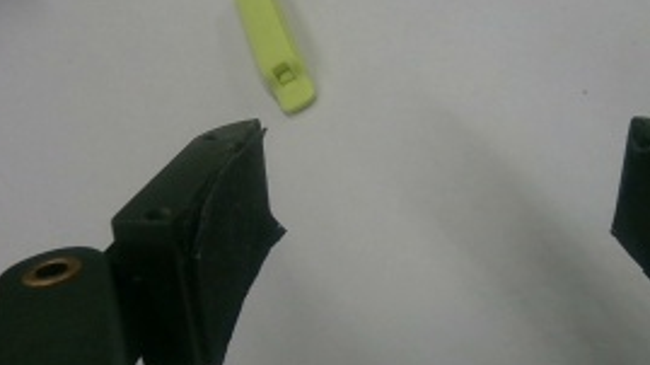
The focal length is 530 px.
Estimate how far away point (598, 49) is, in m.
0.161
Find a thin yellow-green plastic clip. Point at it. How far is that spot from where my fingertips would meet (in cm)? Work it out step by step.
Where the fingertips would meet: at (446, 194), depth ≈ 11.2 cm
Thin yellow-green plastic clip: at (269, 37), depth ≈ 18.3 cm
Forward = object depth - fingertip depth = 18.3 - 11.2 = 7.1 cm
Right of the fingertips ≈ -5.6 cm
Down from the fingertips ≈ -5.1 cm
Total distance = sqrt(forward^2 + right^2 + down^2) = sqrt(7.1^2 + (-5.6)^2 + (-5.1)^2) = 10.4 cm
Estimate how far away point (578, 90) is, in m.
0.157
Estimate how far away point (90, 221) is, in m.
0.183
